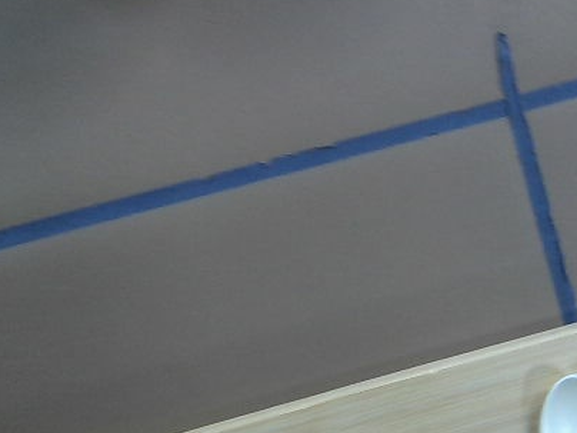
The spot at pixel 244,326 appears at a camera distance of 0.339 metres.
The spot at pixel 199,235 appears at a camera distance of 0.343 metres.
The spot at pixel 202,2 appears at a camera distance of 0.354 metres.
The spot at pixel 549,127 appears at a camera distance of 0.347 metres.
The spot at pixel 366,266 appears at a camera distance of 0.341 metres.
The spot at pixel 502,145 appears at a camera distance of 0.347 metres.
Along the camera's viewing axis, the spot at pixel 426,306 is 0.339 metres out.
